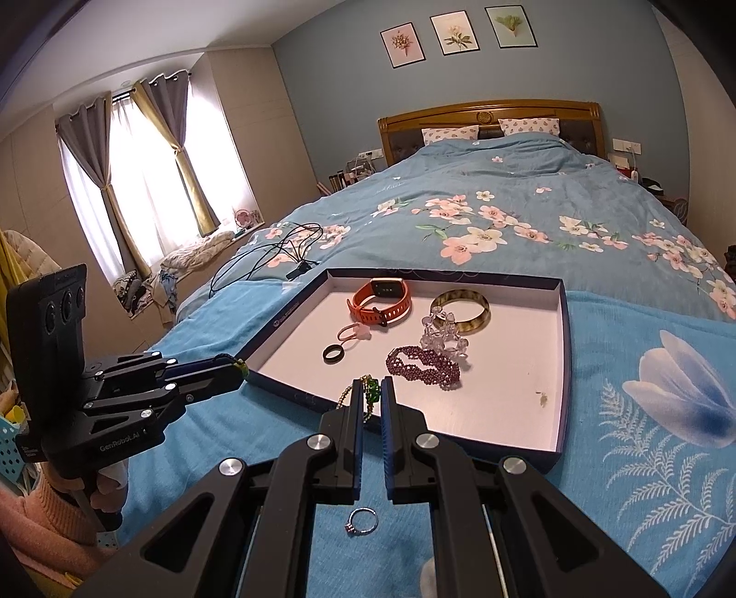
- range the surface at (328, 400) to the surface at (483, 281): 0.20 metres
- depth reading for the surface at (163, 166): 1.70 metres
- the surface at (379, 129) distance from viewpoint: 2.02 metres
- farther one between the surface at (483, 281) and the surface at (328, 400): the surface at (483, 281)
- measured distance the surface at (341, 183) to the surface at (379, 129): 0.61 metres
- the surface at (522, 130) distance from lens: 1.34 metres
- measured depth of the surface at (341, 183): 2.31 metres
